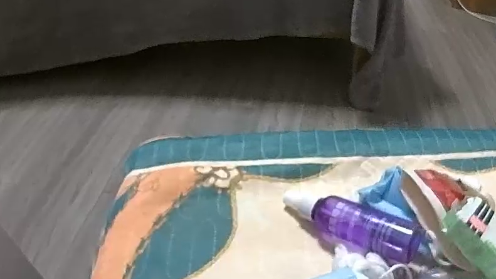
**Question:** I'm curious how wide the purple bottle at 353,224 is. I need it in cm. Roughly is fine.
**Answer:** ~3 cm.

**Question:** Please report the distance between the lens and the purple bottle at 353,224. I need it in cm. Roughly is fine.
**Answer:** ~30 cm.

